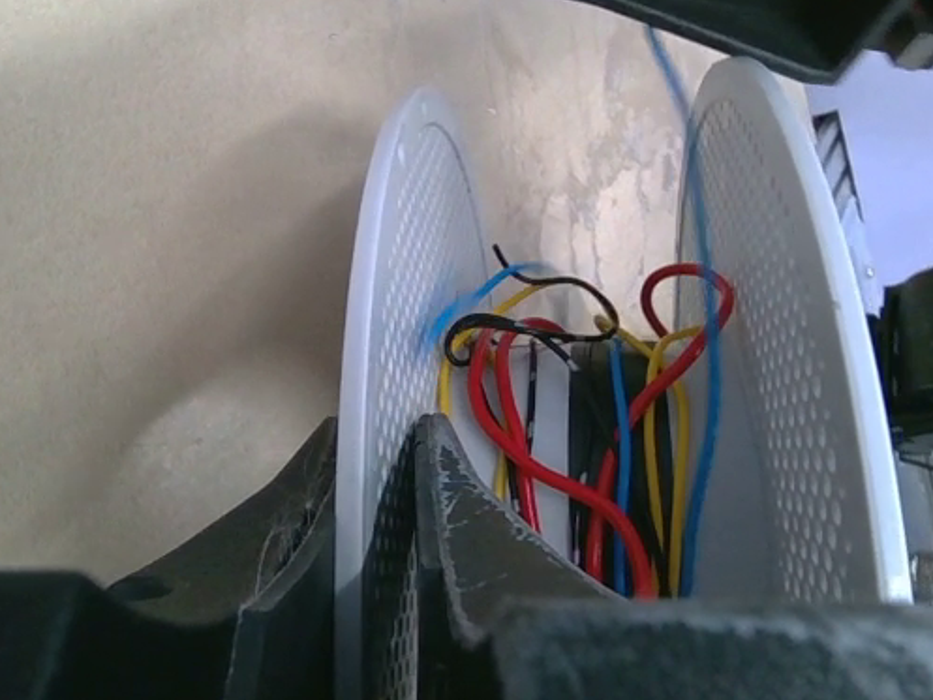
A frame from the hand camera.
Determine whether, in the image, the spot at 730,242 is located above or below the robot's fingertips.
Above.
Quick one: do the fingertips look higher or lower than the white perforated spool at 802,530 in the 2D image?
Higher.
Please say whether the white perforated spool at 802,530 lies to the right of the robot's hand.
Yes.
